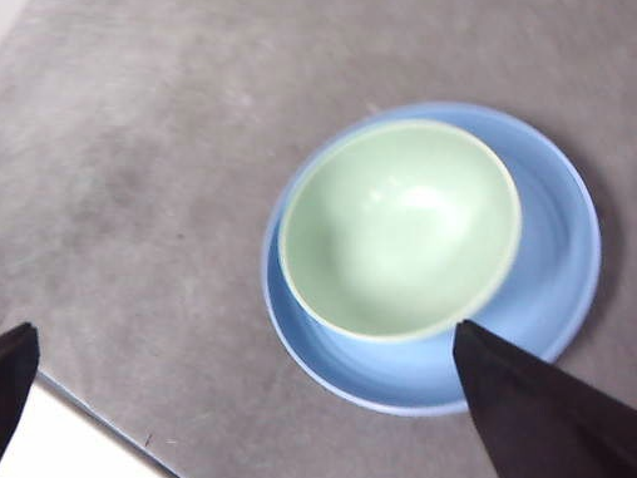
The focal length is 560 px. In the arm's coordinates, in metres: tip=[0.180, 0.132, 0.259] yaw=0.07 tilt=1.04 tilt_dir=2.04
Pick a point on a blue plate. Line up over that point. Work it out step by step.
Blue plate: at (538, 309)
Spot straight below the gripper: (496, 465)
Offset right in the image ≈ 0.040 m
Offset up in the image ≈ 0.077 m
Image right, in the arm's axes = (cos(yaw), sin(yaw)) = (cos(0.07), sin(0.07)) = (0.998, 0.070)
Image up, in the arm's axes = (-sin(yaw), cos(yaw)) = (-0.070, 0.998)
Move = offset right × image right + offset up × image up = 0.040 × (0.998, 0.070) + 0.077 × (-0.070, 0.998) = (0.035, 0.080) m
Target = tip + move = (0.180, 0.132) + (0.035, 0.080) = (0.215, 0.212) m
Distance to move = √(0.035² + 0.080²) = 0.087 m
Lined up already (within 0.02 m)? 0.087 ≥ 0.02, so no
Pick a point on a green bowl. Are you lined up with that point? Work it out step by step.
Green bowl: at (401, 223)
Spot straight below the gripper: (496, 465)
Offset right in the image ≈ -0.027 m
Offset up in the image ≈ 0.147 m
Image right, in the arm's axes = (cos(yaw), sin(yaw)) = (cos(0.07), sin(0.07)) = (0.998, 0.070)
Image up, in the arm's axes = (-sin(yaw), cos(yaw)) = (-0.070, 0.998)
Move = offset right × image right + offset up × image up = -0.027 × (0.998, 0.070) + 0.147 × (-0.070, 0.998) = (-0.037, 0.145) m
Target = tip + move = (0.180, 0.132) + (-0.037, 0.145) = (0.143, 0.277) m
Distance to move = √((-0.037)² + 0.145²) = 0.150 m
Lined up (within 0.02 m)? 0.150 ≥ 0.02, so no
